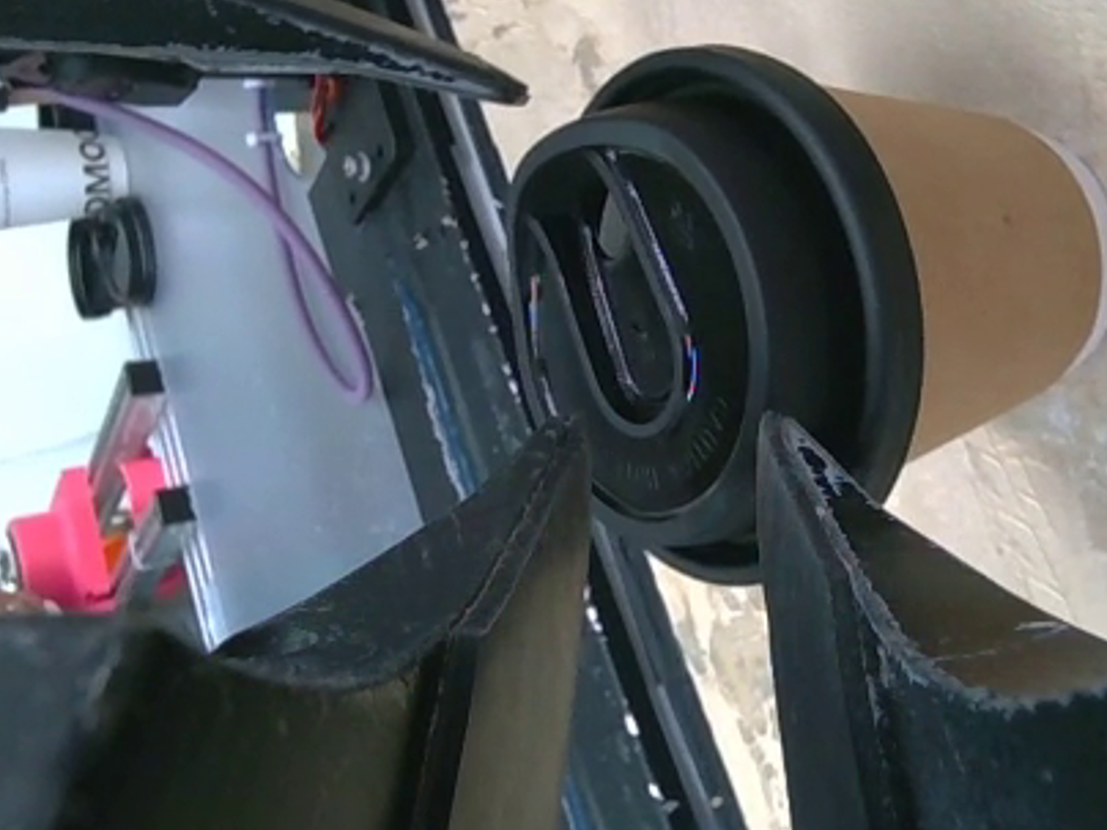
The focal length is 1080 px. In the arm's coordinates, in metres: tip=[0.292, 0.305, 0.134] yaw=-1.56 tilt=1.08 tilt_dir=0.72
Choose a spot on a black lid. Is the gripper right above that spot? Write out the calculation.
Black lid: pixel (708, 239)
Going straight down, the gripper lands at: (990, 370)
Gap right in the image ≈ -0.009 m
Gap up in the image ≈ 0.027 m
Image right, in the arm's axes = (cos(yaw), sin(yaw)) = (cos(-1.56), sin(-1.56)) = (0.011, -1.000)
Image up, in the arm's axes = (-sin(yaw), cos(yaw)) = (1.000, 0.011)
Move = gap right · image right + gap up · image up = -0.009 · (0.011, -1.000) + 0.027 · (1.000, 0.011) = (0.027, 0.009) m
New position = tip + move = (0.292, 0.305) + (0.027, 0.009) = (0.319, 0.314) m
Distance to move = √(0.027² + 0.009²) = 0.028 m
Lined up (within 0.02 m)? 0.028 ≥ 0.02, so no
